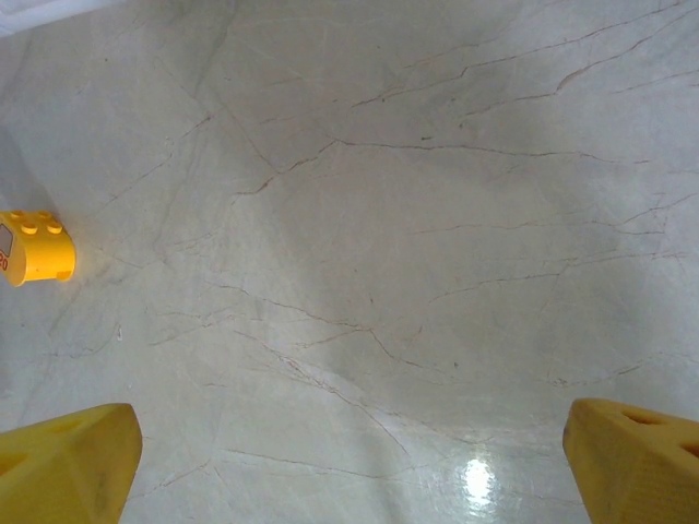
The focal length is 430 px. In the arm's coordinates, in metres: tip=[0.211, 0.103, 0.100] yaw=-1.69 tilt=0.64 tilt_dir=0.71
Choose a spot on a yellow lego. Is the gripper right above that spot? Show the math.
Yellow lego: pixel (37, 251)
Spot straight below the gripper: (460, 341)
Gap right in the picture ≈ -0.275 m
Gap up in the picture ≈ 0.039 m
Picture right, in the arm's axes = (cos(yaw), sin(yaw)) = (cos(-1.69), sin(-1.69)) = (-0.119, -0.993)
Picture up, in the arm's axes = (-sin(yaw), cos(yaw)) = (0.993, -0.119)
Move = gap right × picture right + gap up × picture up = -0.275 × (-0.119, -0.993) + 0.039 × (0.993, -0.119) = (0.071, 0.268) m
Goal = tip + move = (0.211, 0.103) + (0.071, 0.268) = (0.282, 0.371) m
Length of the move = √(0.071² + 0.268²) = 0.277 m
Lined up (within 0.02 m)? 0.277 ≥ 0.02, so no
